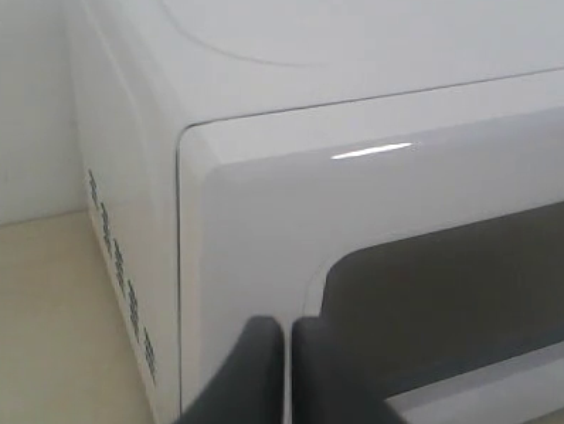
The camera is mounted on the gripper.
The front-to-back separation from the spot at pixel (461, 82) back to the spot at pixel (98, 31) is 4.1 inches.
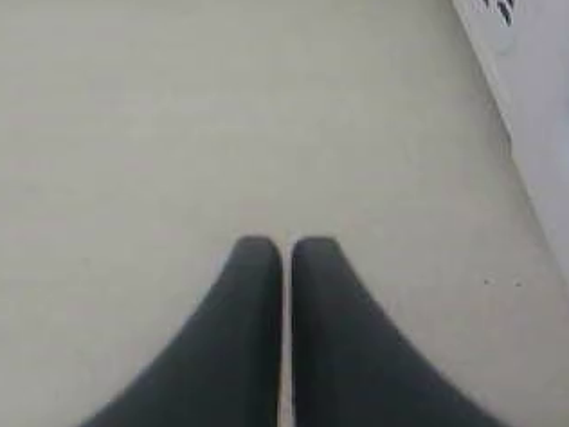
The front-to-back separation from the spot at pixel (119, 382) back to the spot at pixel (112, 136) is 5.1 inches.
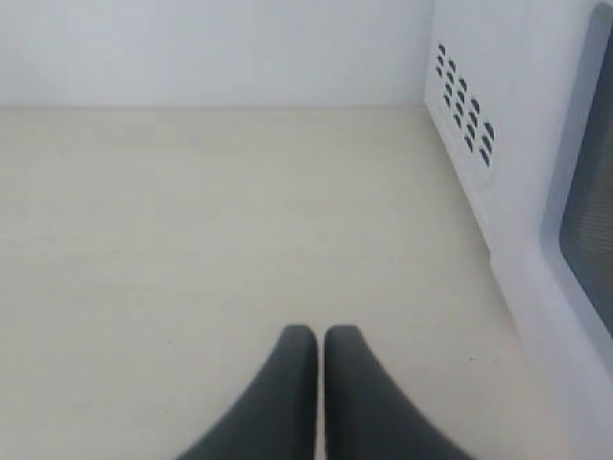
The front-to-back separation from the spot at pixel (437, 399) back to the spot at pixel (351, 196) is 7.3 inches.
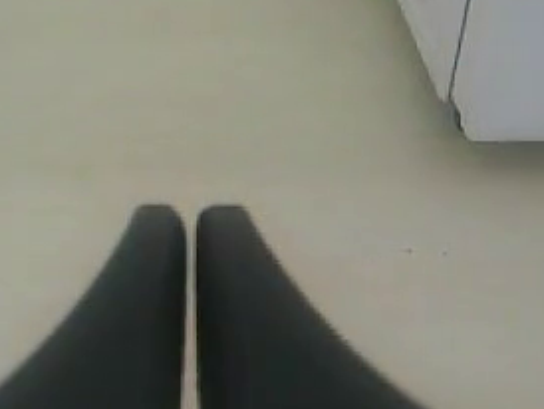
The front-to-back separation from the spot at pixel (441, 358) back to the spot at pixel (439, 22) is 3.2 inches.
